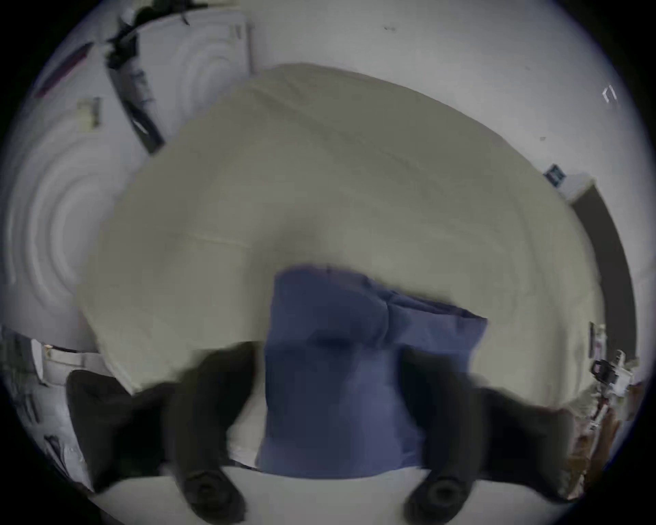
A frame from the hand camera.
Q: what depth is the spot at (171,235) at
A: 24.0 cm.
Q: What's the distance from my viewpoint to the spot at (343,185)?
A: 25.8 cm.
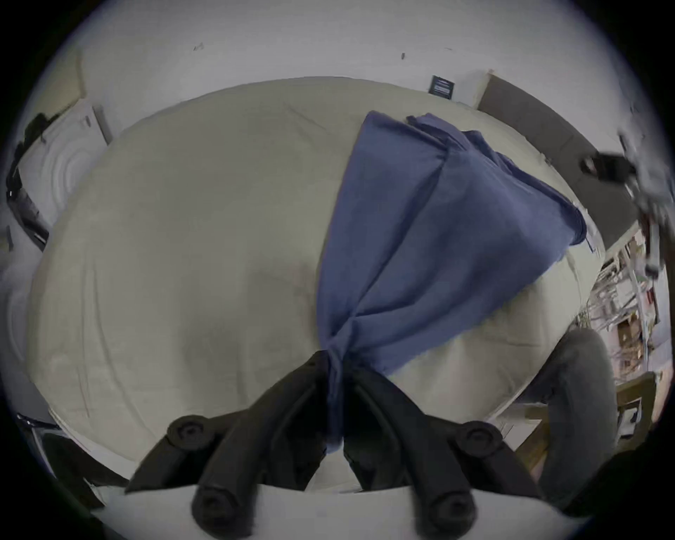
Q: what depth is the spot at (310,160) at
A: 20.4 cm.
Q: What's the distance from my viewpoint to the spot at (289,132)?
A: 23.5 cm.
